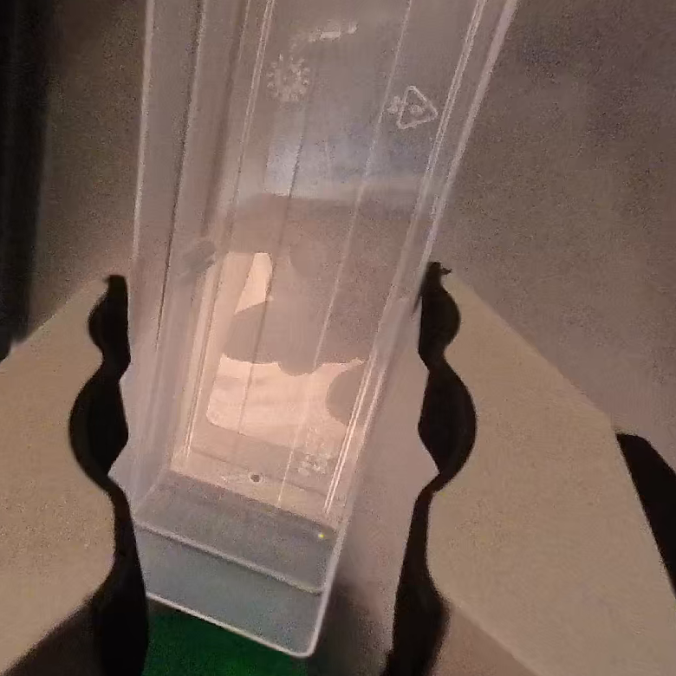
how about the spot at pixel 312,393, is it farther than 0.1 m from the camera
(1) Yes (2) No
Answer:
1
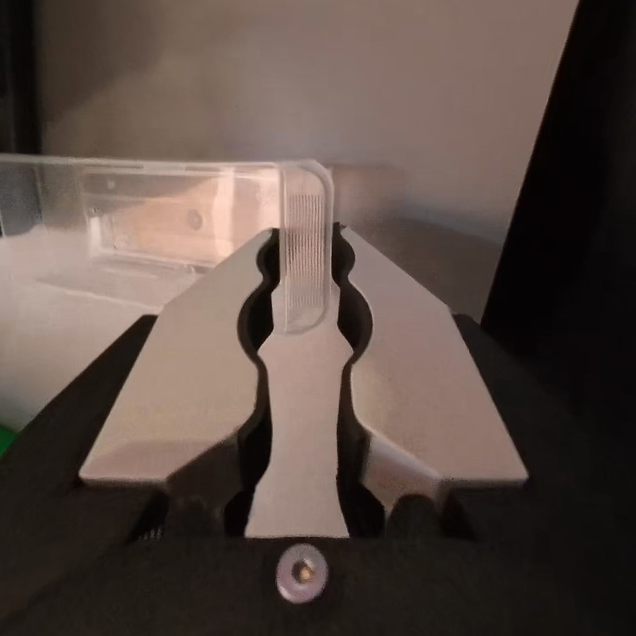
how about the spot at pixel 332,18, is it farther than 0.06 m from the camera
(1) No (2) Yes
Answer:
2
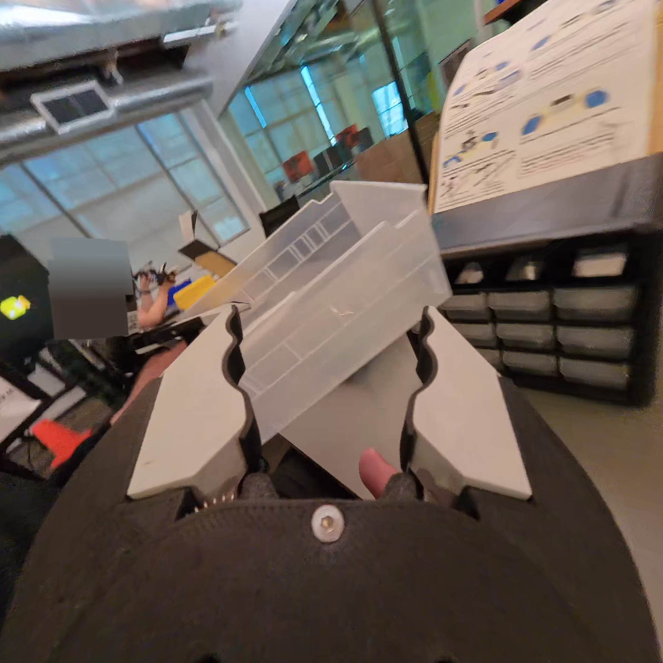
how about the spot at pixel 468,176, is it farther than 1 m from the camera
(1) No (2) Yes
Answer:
1
